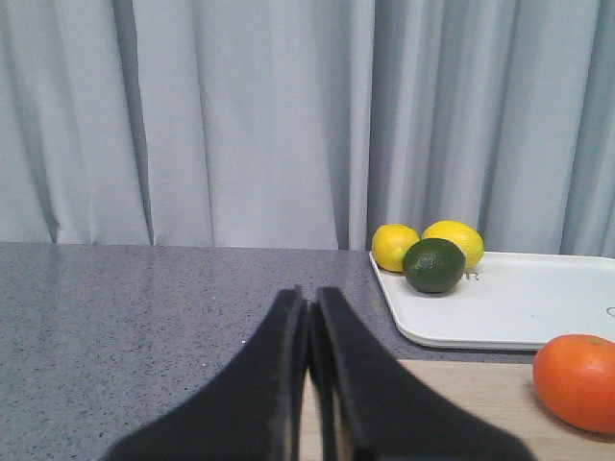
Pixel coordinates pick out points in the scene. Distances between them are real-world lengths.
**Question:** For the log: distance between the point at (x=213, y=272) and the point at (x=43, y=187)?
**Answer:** ~291 mm

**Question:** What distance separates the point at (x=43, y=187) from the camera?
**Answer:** ~686 mm

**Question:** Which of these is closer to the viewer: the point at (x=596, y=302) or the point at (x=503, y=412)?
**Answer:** the point at (x=503, y=412)

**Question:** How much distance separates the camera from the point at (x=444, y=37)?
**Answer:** ~693 mm

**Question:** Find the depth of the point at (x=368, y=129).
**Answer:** ~685 mm

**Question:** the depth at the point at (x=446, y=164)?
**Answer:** ~733 mm

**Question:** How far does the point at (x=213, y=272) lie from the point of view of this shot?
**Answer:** ~618 mm

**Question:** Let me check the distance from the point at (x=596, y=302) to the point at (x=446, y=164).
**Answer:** ~276 mm

